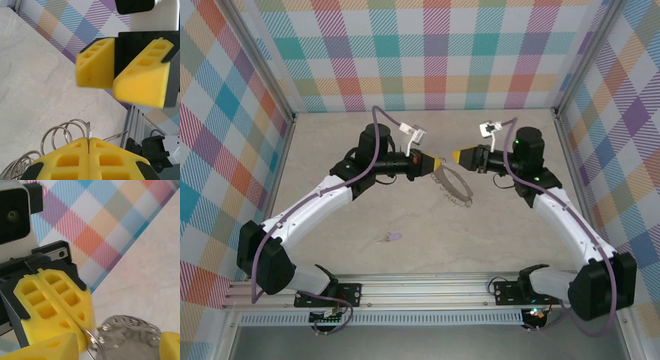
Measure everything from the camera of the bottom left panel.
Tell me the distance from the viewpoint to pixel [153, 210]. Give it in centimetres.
83.2cm.
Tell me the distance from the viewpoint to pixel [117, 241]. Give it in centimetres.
82.7cm.
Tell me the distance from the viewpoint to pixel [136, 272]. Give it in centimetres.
65.6cm.
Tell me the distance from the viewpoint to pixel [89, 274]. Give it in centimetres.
83.4cm.
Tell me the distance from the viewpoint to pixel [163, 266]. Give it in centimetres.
57.3cm.
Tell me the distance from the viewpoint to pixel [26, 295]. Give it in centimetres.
14.4cm.
